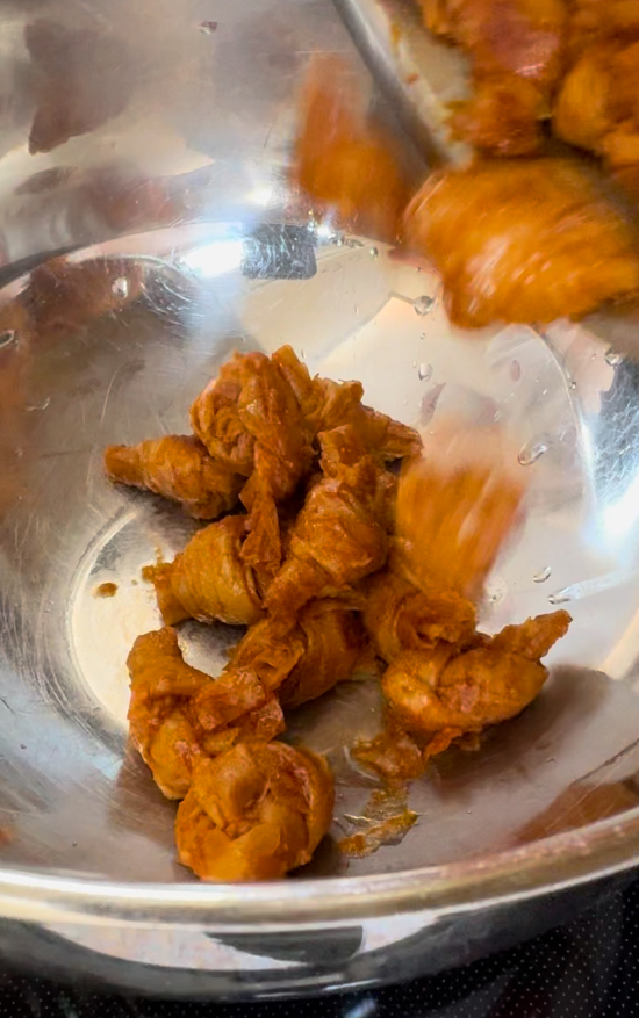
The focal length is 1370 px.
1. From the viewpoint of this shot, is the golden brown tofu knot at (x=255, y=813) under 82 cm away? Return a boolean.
true
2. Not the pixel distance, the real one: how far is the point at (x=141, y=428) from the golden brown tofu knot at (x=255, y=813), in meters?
0.179 m
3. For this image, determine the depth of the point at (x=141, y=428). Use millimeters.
480 mm
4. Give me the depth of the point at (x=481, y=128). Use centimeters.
41.8 cm
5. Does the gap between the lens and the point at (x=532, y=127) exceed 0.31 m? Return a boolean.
true
